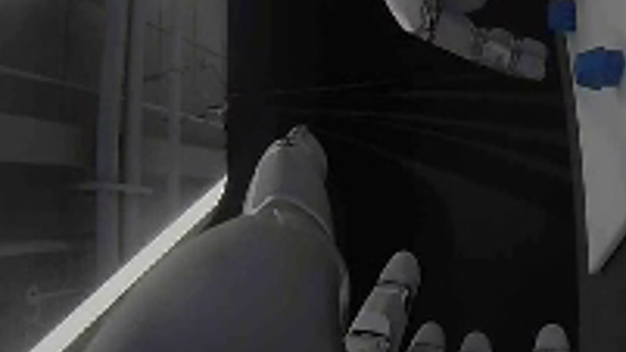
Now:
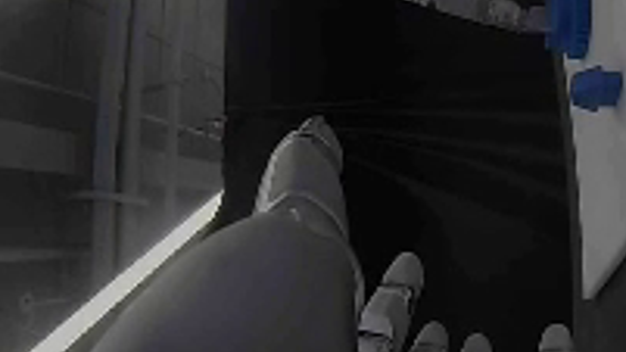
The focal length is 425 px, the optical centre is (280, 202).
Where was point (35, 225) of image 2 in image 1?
[40, 218]
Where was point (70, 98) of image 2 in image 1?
[71, 90]
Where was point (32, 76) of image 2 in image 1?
[33, 69]
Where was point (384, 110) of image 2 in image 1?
[386, 93]
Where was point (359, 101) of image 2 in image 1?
[361, 84]
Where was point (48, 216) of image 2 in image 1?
[52, 209]
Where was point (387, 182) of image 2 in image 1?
[391, 165]
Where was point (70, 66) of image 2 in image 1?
[70, 59]
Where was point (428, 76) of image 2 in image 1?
[429, 58]
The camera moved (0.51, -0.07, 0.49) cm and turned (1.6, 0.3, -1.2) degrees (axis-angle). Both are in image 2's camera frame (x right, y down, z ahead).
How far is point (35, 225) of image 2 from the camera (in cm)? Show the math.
In image 1: (40, 218)
Lens distortion: too large to triangulate
Depth by eye ~ 209.8 cm
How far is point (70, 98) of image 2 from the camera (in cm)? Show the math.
In image 1: (71, 90)
Lens distortion: too large to triangulate
Depth by eye ~ 222.4 cm
